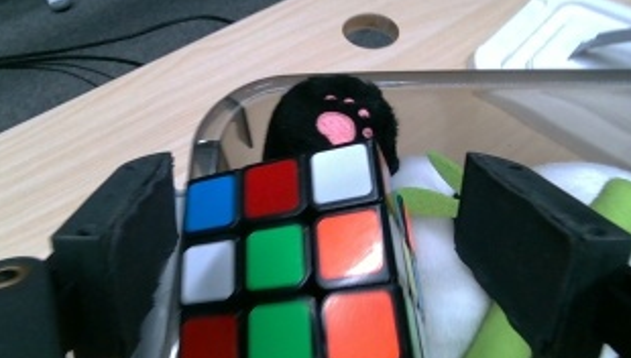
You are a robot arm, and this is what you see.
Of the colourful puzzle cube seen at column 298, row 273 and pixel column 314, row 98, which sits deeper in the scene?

It would be pixel column 314, row 98.

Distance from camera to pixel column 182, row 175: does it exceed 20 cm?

yes

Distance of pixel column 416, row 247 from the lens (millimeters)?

152 mm, roughly.

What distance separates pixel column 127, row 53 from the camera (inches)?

Close to 51.0 in.

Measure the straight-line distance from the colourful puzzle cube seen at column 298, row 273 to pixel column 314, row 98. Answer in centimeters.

5.9 cm

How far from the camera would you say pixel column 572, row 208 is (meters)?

The camera is 0.077 m from pixel column 572, row 208.

